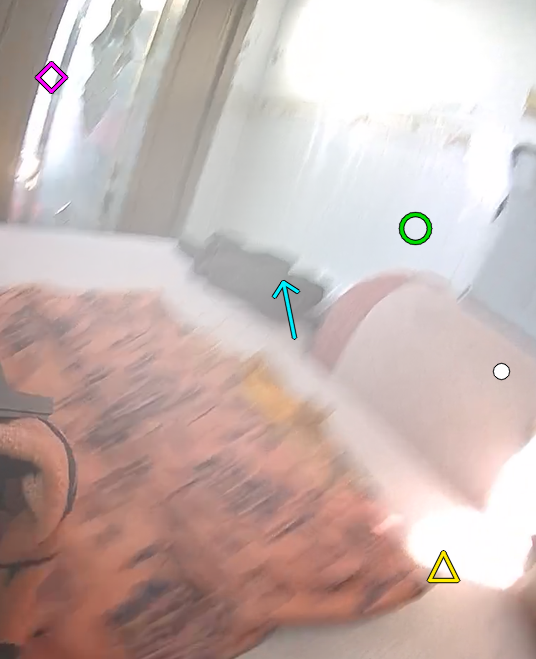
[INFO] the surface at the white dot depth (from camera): 579 mm
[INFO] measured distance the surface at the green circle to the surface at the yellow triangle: 820 mm
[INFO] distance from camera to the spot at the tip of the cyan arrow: 821 mm
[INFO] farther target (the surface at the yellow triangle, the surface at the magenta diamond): The surface at the magenta diamond
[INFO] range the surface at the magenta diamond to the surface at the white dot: 1312 mm
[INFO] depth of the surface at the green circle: 1001 mm
